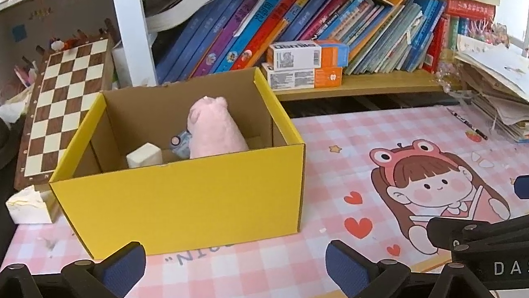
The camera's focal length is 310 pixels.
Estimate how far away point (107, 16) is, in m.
0.636
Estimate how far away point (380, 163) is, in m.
0.423
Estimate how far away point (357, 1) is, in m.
0.499
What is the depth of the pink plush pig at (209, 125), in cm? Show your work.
Physical size ~ 6.2 cm
Edge pixels: (187, 129), (234, 122)
Size in pixels = sqrt((234 - 187)**2 + (129 - 122)**2) = 48 px
Depth = focal length * physical size / size in pixels = 310 * 6.2 / 48 = 40.0 cm
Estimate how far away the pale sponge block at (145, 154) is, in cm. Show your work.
Physical size ~ 4.8 cm
Edge pixels: (126, 157), (162, 152)
Size in pixels = sqrt((162 - 126)**2 + (157 - 152)**2) = 36 px
Depth = focal length * physical size / size in pixels = 310 * 4.8 / 36 = 41.3 cm
